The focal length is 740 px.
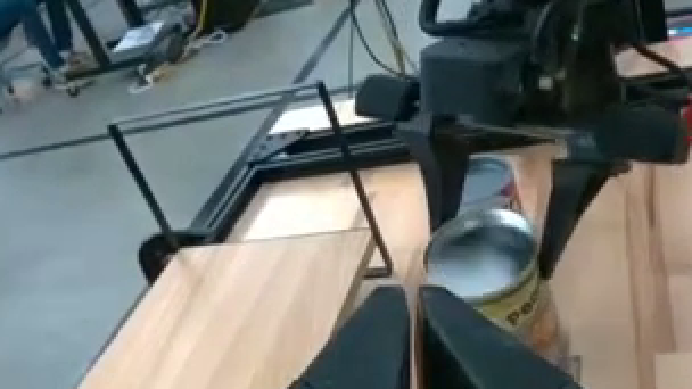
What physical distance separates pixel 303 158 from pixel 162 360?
33.8cm

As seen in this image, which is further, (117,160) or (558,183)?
(117,160)

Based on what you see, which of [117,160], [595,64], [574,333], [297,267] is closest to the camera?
[595,64]

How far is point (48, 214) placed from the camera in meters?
3.374

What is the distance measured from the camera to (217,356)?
533mm

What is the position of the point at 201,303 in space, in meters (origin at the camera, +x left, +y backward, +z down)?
(0.117, -0.597, 0.088)

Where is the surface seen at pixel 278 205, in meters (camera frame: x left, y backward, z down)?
(0.072, -0.788, 0.012)

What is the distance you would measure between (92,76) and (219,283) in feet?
15.654

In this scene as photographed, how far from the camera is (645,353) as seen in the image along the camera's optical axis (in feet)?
1.536

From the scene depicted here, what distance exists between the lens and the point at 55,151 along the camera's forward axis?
4090 mm

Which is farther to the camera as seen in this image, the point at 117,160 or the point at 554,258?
the point at 117,160

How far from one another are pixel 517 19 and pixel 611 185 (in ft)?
0.972

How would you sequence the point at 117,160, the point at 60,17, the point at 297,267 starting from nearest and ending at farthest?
the point at 297,267 → the point at 117,160 → the point at 60,17

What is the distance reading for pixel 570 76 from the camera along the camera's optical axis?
14.80 inches

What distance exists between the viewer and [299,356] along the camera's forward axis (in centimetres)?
50.5

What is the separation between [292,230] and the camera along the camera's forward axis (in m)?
0.738

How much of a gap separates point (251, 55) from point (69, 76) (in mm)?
1467

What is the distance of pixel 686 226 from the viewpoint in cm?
55.4

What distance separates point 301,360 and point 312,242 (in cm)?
13.8

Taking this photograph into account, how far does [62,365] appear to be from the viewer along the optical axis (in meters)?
2.326

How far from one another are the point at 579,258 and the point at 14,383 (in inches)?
87.24

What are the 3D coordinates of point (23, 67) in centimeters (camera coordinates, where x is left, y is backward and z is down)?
(233.4, -530.2, -92.2)
